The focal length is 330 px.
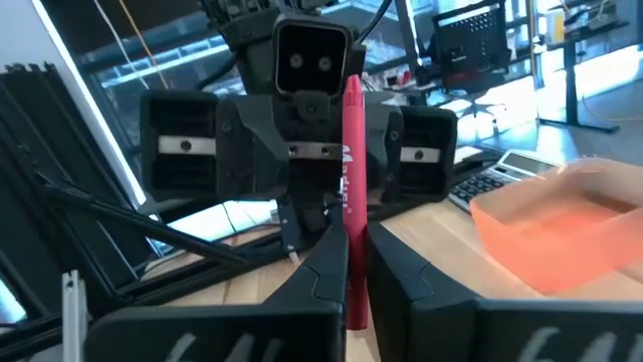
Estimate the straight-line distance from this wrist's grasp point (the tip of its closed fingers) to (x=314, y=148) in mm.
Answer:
83

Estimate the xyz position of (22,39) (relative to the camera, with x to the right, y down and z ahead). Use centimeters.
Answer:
(-243.7, -113.7, 258.7)

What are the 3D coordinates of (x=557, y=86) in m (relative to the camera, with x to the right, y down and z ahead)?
(2.412, -0.997, 3.386)

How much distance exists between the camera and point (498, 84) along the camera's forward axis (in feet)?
11.456

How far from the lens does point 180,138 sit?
0.179 m

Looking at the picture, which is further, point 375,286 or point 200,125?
point 200,125

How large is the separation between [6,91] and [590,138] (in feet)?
14.139

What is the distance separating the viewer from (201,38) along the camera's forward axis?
2.994 meters

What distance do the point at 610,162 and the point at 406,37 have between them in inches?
133.68

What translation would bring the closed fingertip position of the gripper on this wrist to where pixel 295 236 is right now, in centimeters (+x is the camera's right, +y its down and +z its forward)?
(-6.3, 7.4, 44.2)

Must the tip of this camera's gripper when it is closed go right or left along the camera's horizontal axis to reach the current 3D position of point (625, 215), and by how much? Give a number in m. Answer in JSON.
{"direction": "right", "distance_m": 0.276}

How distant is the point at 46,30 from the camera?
2.721m

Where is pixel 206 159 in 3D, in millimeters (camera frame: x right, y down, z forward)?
(-68, -13, 185)

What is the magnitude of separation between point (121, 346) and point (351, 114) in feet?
0.276

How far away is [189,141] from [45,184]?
1.336ft

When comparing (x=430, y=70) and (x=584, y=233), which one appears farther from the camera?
(x=430, y=70)

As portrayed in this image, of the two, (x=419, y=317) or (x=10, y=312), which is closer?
(x=419, y=317)

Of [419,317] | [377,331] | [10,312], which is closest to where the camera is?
[419,317]

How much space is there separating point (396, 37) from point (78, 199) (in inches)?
137.43

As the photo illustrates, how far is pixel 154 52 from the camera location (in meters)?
2.970

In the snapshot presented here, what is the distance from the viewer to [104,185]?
2803 millimetres

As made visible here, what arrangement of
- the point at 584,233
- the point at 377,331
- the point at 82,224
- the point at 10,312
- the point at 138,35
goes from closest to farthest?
the point at 377,331, the point at 584,233, the point at 82,224, the point at 10,312, the point at 138,35

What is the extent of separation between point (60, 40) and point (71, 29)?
0.134 m

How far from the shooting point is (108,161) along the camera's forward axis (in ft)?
9.754

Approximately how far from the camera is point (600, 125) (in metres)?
2.644

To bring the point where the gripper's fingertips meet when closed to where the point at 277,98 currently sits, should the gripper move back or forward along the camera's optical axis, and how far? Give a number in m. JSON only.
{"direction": "forward", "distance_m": 0.077}

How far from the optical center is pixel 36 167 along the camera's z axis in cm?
43.8
